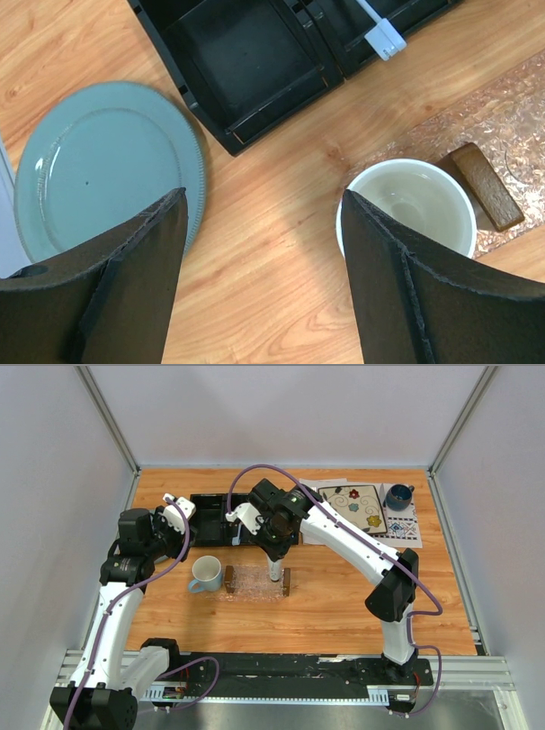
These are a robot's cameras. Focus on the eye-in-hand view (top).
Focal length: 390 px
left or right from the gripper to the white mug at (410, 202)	right
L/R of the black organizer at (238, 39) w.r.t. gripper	left
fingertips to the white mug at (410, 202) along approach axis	65 mm
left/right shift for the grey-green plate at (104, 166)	left 172 mm
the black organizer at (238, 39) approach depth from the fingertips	258 mm
